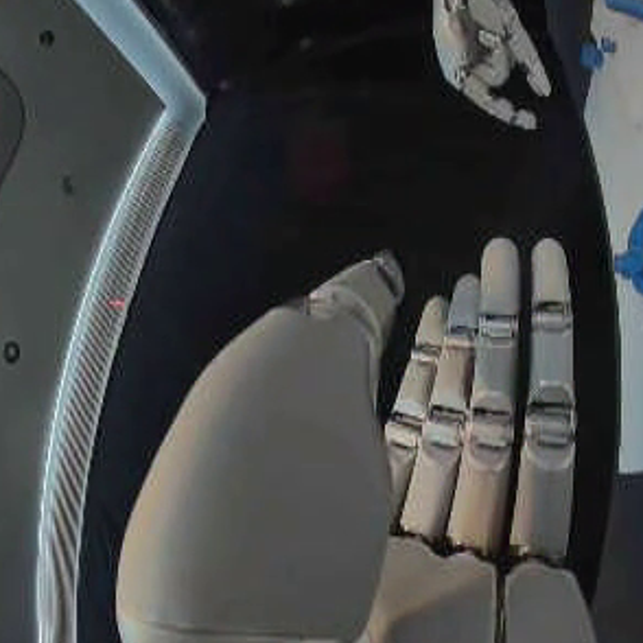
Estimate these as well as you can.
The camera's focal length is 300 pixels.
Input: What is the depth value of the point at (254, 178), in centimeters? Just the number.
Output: 115.1
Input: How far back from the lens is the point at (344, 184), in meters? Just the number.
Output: 0.938
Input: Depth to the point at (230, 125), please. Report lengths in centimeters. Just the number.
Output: 141.7
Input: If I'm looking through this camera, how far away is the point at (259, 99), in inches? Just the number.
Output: 54.9
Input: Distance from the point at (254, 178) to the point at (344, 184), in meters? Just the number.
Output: 0.421
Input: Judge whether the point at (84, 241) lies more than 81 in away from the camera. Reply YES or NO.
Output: NO
